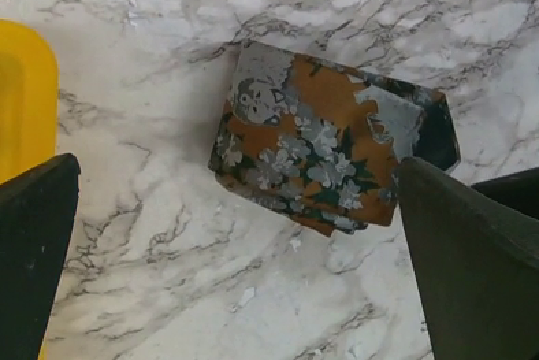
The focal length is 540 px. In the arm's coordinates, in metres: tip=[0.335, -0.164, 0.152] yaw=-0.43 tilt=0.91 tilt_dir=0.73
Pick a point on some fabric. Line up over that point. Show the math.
Fabric: pixel (316, 134)
Going straight down, the gripper lands at: (125, 123)
Gap right in the image ≈ 0.073 m
Gap up in the image ≈ -0.004 m
Image right, in the arm's axes = (cos(yaw), sin(yaw)) = (cos(-0.43), sin(-0.43)) = (0.909, -0.417)
Image up, in the arm's axes = (-sin(yaw), cos(yaw)) = (0.417, 0.909)
Move = gap right × image right + gap up × image up = 0.073 × (0.909, -0.417) + (-0.004) × (0.417, 0.909) = (0.065, -0.034) m
Goal = tip + move = (0.335, -0.164) + (0.065, -0.034) = (0.400, -0.198) m
Distance to move = √(0.065² + (-0.034)²) = 0.073 m
Lined up before moving (within 0.02 m)? 0.073 ≥ 0.02, so no
